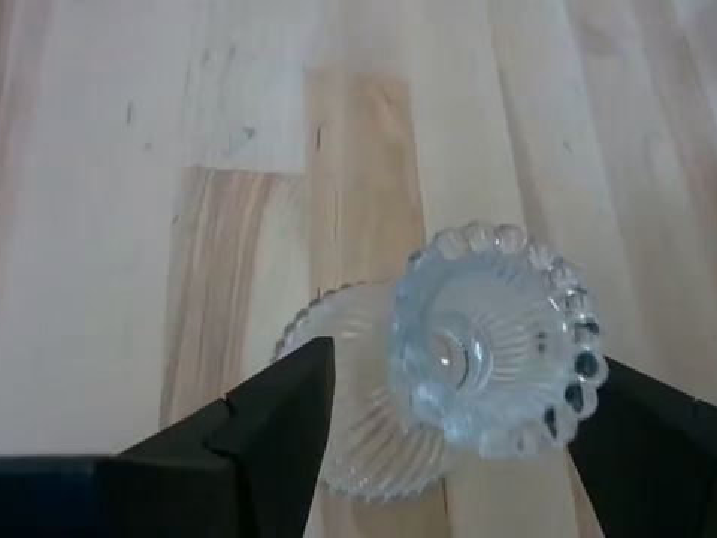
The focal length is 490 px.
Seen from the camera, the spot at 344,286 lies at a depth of 17 cm.
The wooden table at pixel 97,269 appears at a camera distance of 15 cm.
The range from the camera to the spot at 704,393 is 18 cm.
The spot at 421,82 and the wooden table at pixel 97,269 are 14 cm apart.
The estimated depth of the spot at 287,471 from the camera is 8 cm.
